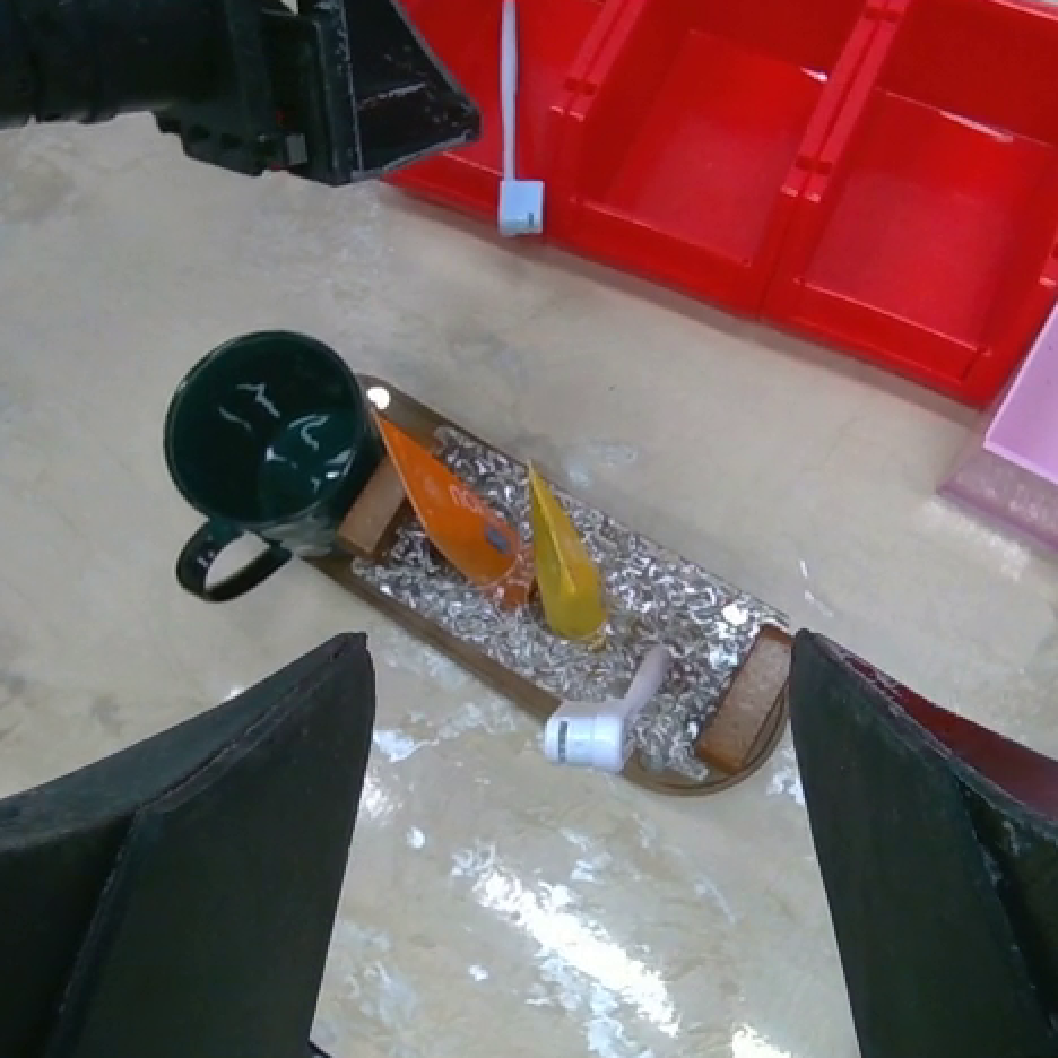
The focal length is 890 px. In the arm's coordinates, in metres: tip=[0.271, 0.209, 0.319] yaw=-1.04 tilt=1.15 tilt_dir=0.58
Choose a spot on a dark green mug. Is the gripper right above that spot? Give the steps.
Dark green mug: at (270, 439)
Spot straight below the gripper: (620, 705)
Offset right in the picture ≈ -0.186 m
Offset up in the picture ≈ 0.147 m
Picture right, in the arm's axes = (cos(yaw), sin(yaw)) = (cos(-1.04), sin(-1.04)) = (0.506, -0.862)
Picture up, in the arm's axes = (-sin(yaw), cos(yaw)) = (0.862, 0.506)
Move = offset right * picture right + offset up * picture up = -0.186 * (0.506, -0.862) + 0.147 * (0.862, 0.506) = (0.033, 0.235) m
New position = tip + move = (0.271, 0.209) + (0.033, 0.235) = (0.304, 0.444) m
Distance to move = sqrt(0.033^2 + 0.235^2) = 0.237 m
Lined up (within 0.02 m)? 0.237 >= 0.02, so no
